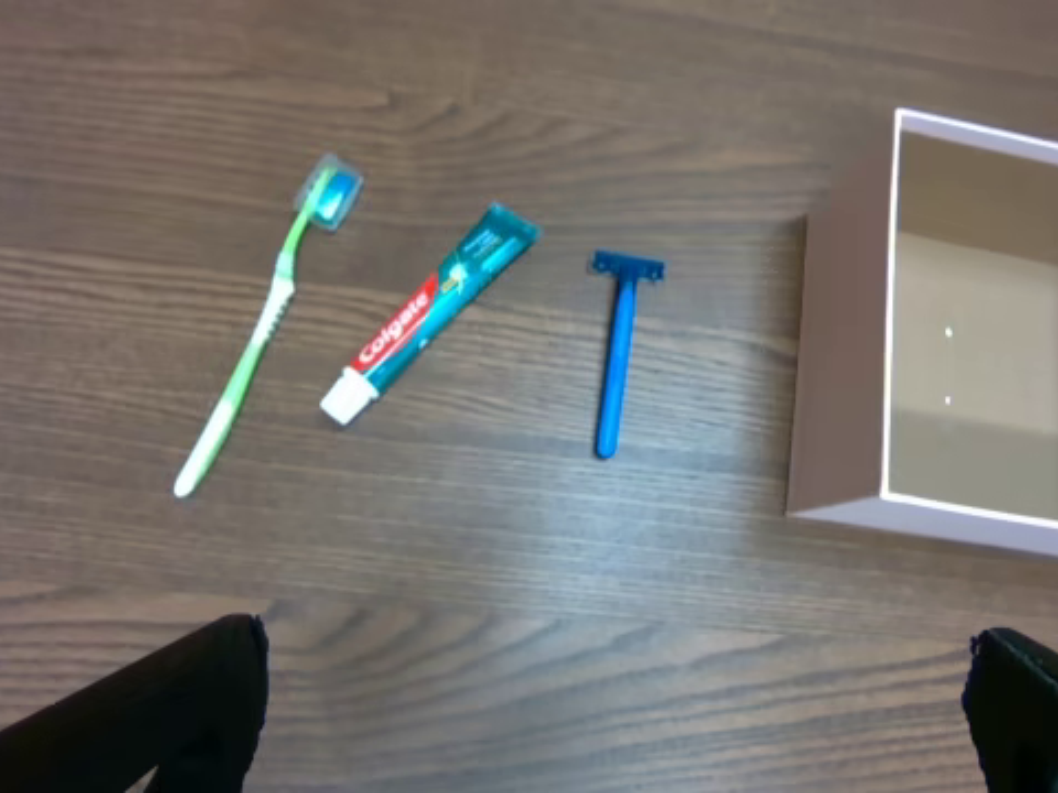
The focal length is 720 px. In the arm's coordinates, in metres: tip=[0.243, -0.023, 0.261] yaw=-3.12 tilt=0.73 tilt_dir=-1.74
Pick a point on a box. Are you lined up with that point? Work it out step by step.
Box: pixel (1028, 395)
Spot straight below the gripper: (525, 601)
Gap right in the picture ~ 0.293 m
Gap up in the picture ~ 0.121 m
Picture right, in the arm's axes = (cos(yaw), sin(yaw)) = (cos(-3.12), sin(-3.12)) = (-1.000, -0.022)
Picture up, in the arm's axes = (-sin(yaw), cos(yaw)) = (0.022, -1.000)
Move = gap right * picture right + gap up * picture up = 0.293 * (-1.000, -0.022) + 0.121 * (0.022, -1.000) = (-0.290, -0.127) m
Target = tip + move = (0.243, -0.023) + (-0.290, -0.127) = (-0.047, -0.150) m
Distance to move = sqrt((-0.290)**2 + (-0.127)**2) = 0.317 m
Lined up (within 0.02 m)? 0.317 >= 0.02, so no
